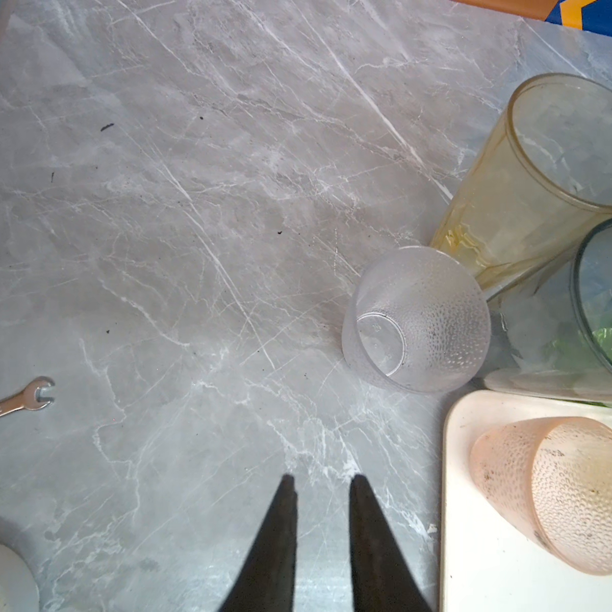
The straight-line distance between the gripper tips and the small wrench at (28, 400) is two hundred forty-four millimetres.
To center on the tray at (498, 570), the arm must translate right.
In the pointing direction, the distance still to close between the jaws and the tray at (498, 570) is seventy-four millimetres.
